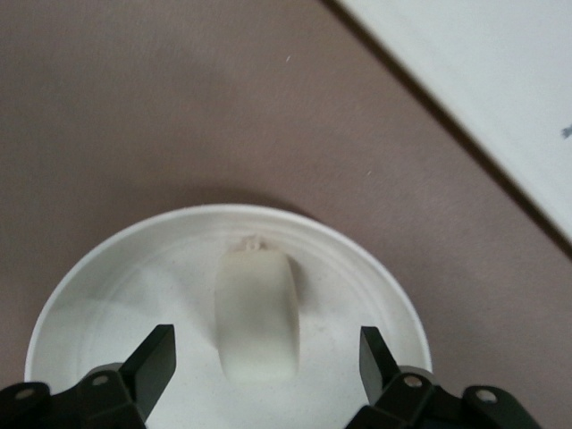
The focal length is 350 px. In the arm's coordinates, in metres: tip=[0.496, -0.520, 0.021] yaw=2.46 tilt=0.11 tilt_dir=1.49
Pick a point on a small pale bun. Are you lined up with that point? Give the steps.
Small pale bun: pixel (256, 314)
Going straight down, the gripper lands at: (267, 347)
Gap right in the image ≈ -0.005 m
Gap up in the image ≈ 0.017 m
Image right, in the arm's axes = (cos(yaw), sin(yaw)) = (cos(2.46), sin(2.46)) = (-0.777, 0.630)
Image up, in the arm's axes = (-sin(yaw), cos(yaw)) = (-0.630, -0.777)
Move = gap right * image right + gap up * image up = -0.005 * (-0.777, 0.630) + 0.017 * (-0.630, -0.777) = (-0.007, -0.016) m
Goal = tip + move = (0.496, -0.520) + (-0.007, -0.016) = (0.489, -0.536) m
Distance to move = sqrt((-0.007)^2 + (-0.016)^2) = 0.017 m
Lined up (within 0.02 m)? 0.017 < 0.02, so yes
